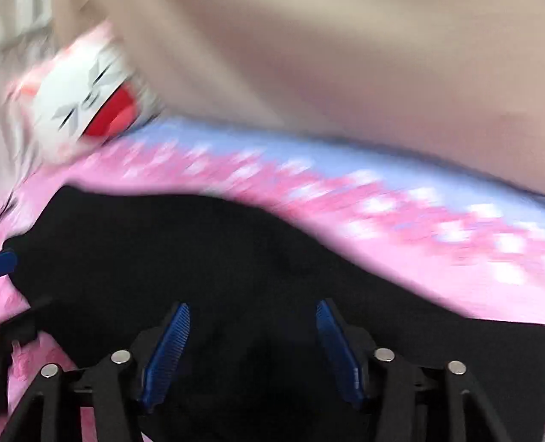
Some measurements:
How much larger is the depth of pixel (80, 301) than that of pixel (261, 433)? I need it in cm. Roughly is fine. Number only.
8

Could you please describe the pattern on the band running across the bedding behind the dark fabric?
White patches on pink

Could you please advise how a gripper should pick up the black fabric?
Pinch a fold and lift gently

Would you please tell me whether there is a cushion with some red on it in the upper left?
Yes, there is a cushion with a red area in the upper left.

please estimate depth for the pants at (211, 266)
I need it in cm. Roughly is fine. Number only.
22

